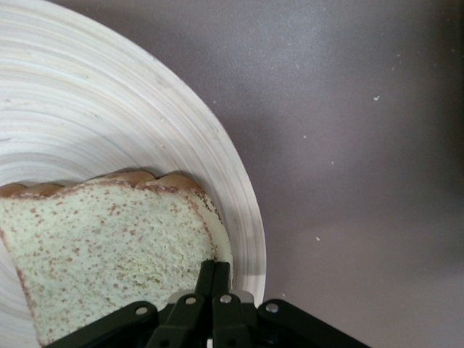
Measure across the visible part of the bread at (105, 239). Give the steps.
Actual size ≈ 12.4 cm
Opposite edges: (17, 267), (213, 207)
Apparent size = √((213 - 17)² + (267 - 207)²) = 205 px
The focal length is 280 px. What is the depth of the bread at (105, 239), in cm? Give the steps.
Depth = focal length · actual size / apparent size = 280 · 12.4 / 205 = 16.9 cm
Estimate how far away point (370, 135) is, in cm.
19.5
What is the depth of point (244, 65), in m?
0.181
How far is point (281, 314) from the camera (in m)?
0.104
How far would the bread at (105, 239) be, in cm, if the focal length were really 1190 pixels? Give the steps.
Depth = focal length · actual size / apparent size = 1190 · 12.4 / 205 = 72.0 cm
